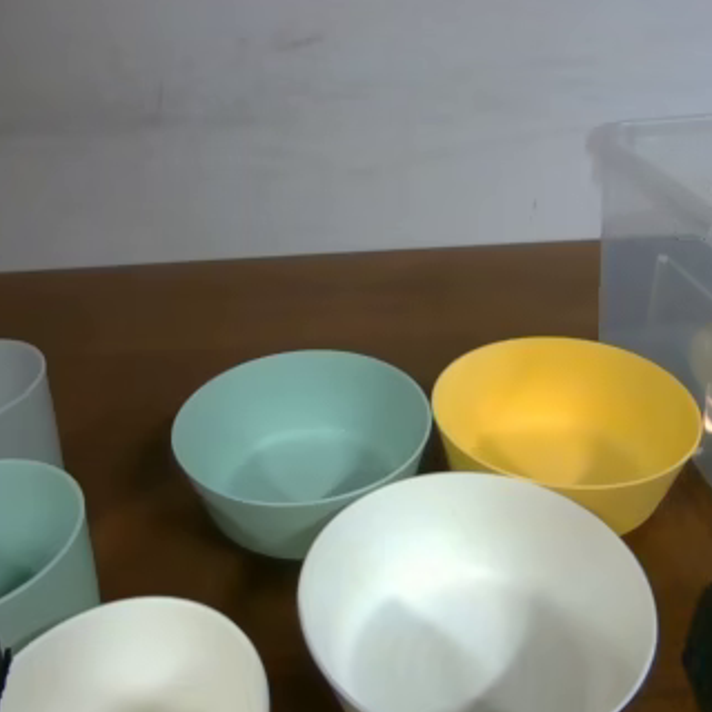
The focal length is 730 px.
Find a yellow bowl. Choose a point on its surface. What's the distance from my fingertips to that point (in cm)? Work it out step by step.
Where the fingertips would meet: pixel (345, 624), depth ≈ 9.5 cm
Yellow bowl: pixel (564, 414), depth ≈ 39.0 cm
Ahead = object depth − fingertip depth = 39.0 − 9.5 = 29.5 cm
Right of the fingertips ≈ 11.5 cm
Down from the fingertips ≈ -0.9 cm
Straight-line distance = √(ahead² + right² + down²) = √(29.5² + 11.5² + (-0.9)²) = 31.7 cm
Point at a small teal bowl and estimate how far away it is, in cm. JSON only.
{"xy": [301, 430], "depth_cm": 39.3}
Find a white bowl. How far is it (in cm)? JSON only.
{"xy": [479, 608], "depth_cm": 28.2}
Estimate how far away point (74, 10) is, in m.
0.526
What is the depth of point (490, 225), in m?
0.607
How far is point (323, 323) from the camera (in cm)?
51.5
